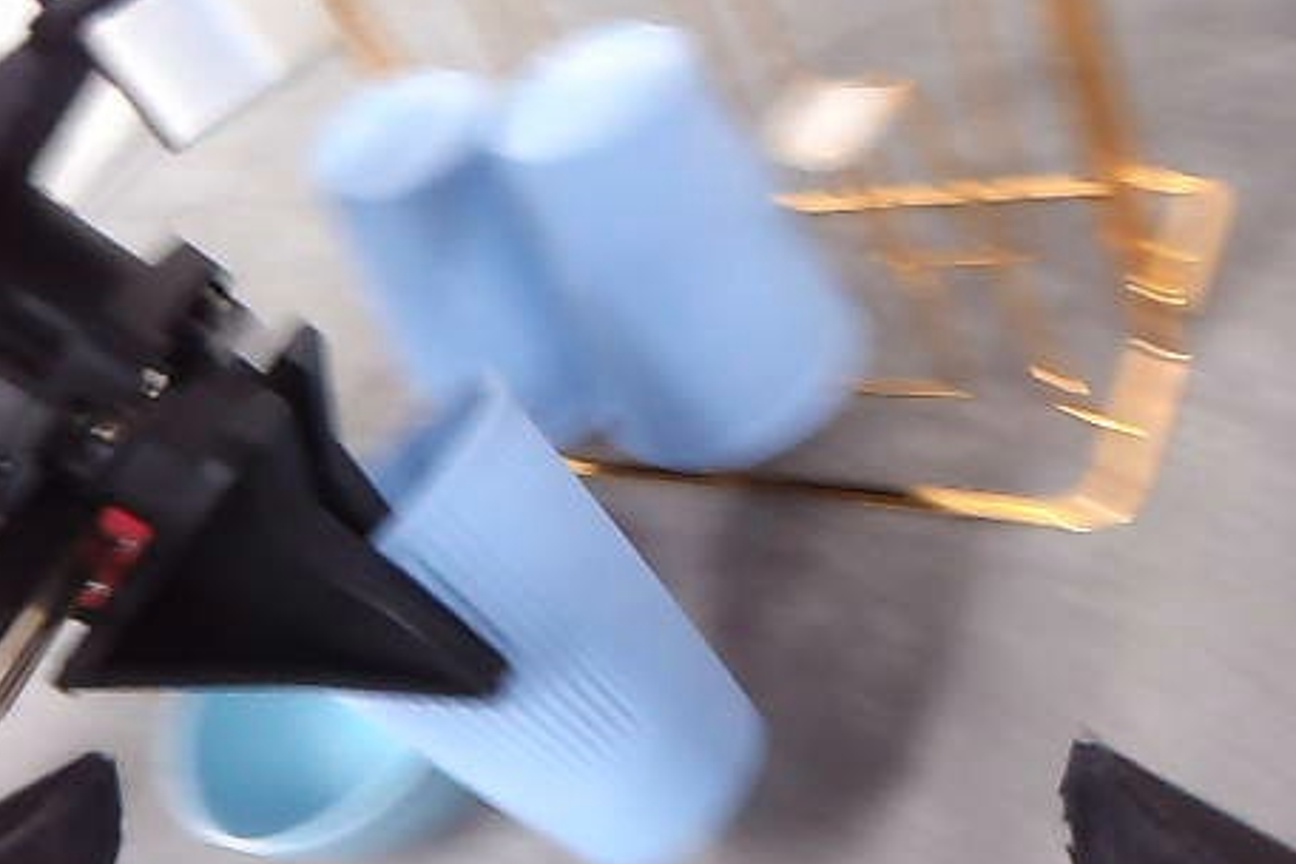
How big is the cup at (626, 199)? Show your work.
Real size ≈ 13.2 cm
Opposite edges: (538, 57), (782, 451)
Size in pixels = sqrt((782 - 538)^2 + (451 - 57)^2) = 463 px
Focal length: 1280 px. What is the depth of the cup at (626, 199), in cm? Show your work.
Depth = focal length * real size / size in pixels = 1280 * 13.2 / 463 = 36.5 cm
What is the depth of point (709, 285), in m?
0.34
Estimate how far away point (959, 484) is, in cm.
38.1
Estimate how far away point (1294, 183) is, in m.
0.38
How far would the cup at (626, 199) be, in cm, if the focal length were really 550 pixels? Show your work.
Depth = focal length * real size / size in pixels = 550 * 13.2 / 463 = 15.7 cm
